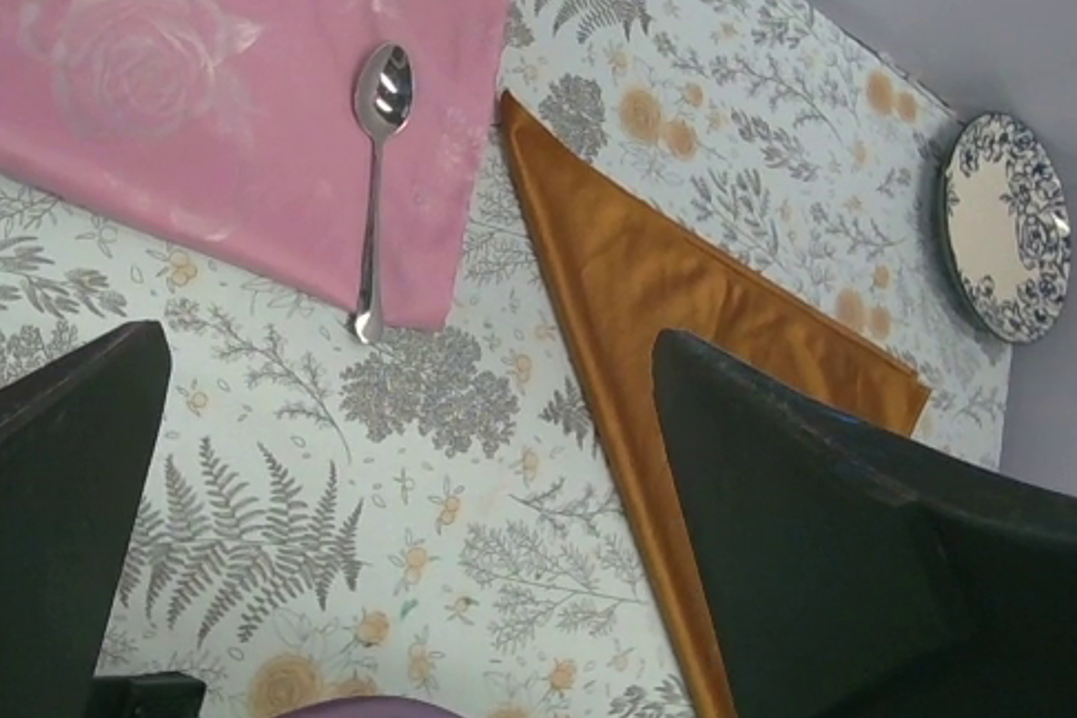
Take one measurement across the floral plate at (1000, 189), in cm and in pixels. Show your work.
True span ≈ 21.2 cm
Edges: (1006, 116), (1006, 340)
Span in pixels = 340 − 116 = 224 px
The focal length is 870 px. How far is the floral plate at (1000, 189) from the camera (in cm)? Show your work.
Distance = focal length × true span / span in pixels = 870 × 21.2 / 224 = 82.3 cm
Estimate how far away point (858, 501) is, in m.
0.080
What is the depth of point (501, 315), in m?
0.536
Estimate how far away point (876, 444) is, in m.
0.093
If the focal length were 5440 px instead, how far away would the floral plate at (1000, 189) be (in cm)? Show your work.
Distance = focal length × true span / span in pixels = 5440 × 21.2 / 224 = 514.9 cm
